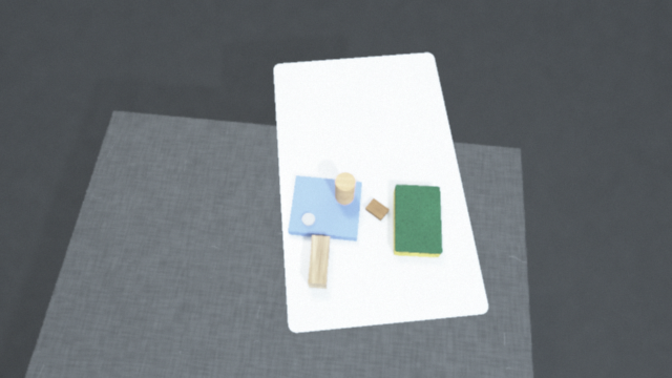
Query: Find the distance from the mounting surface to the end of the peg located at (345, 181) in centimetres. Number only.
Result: 6.0
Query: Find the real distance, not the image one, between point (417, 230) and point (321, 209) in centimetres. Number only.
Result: 15.6
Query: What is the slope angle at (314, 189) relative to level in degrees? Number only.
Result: 0
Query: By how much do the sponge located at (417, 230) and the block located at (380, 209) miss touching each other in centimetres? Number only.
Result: 0.7
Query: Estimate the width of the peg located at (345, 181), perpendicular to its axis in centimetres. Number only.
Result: 3.2
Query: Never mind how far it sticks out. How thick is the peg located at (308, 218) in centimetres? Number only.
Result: 2.0
